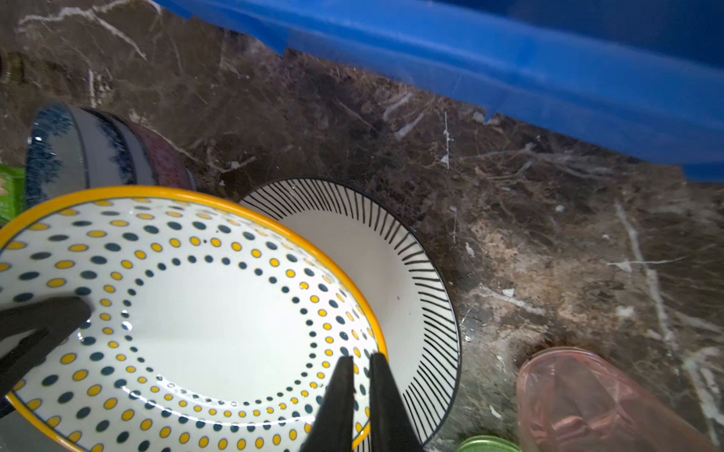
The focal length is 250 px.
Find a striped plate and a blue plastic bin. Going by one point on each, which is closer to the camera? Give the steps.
Striped plate: at (360, 234), depth ≈ 18.6 cm
Blue plastic bin: at (609, 72), depth ≈ 6.4 cm
Compare the depths: 6.4 < 18.6
Closer to the camera: blue plastic bin
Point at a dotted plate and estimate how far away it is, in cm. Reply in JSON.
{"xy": [215, 338], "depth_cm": 16.1}
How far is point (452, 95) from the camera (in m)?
0.15
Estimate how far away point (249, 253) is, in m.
0.14
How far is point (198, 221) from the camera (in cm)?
12.4
